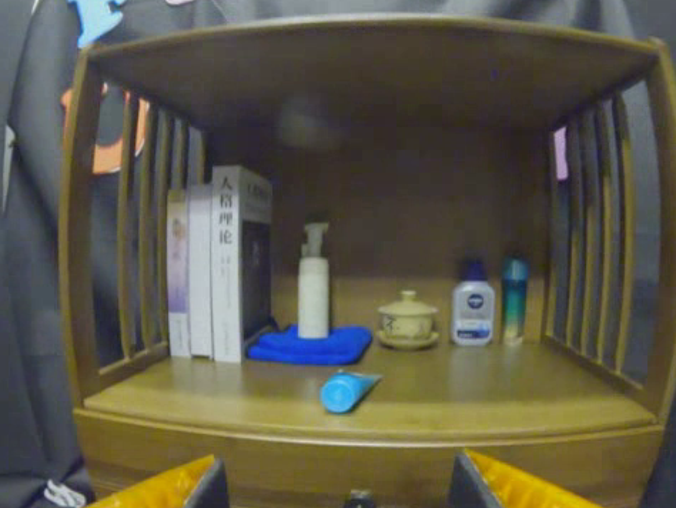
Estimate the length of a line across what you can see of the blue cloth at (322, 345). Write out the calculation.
True size: about 14.3 cm
Edges: (253, 344), (365, 346)
Apparent size = sqrt((365 - 253)^2 + (346 - 344)^2) = 112 px
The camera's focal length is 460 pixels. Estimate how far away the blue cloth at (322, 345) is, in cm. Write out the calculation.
Depth = focal length * true size / apparent size = 460 * 14.3 / 112 = 58.7 cm
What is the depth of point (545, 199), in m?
0.640
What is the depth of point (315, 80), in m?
0.472
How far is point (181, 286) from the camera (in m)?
0.551
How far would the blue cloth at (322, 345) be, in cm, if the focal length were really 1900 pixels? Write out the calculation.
Depth = focal length * true size / apparent size = 1900 * 14.3 / 112 = 242.6 cm
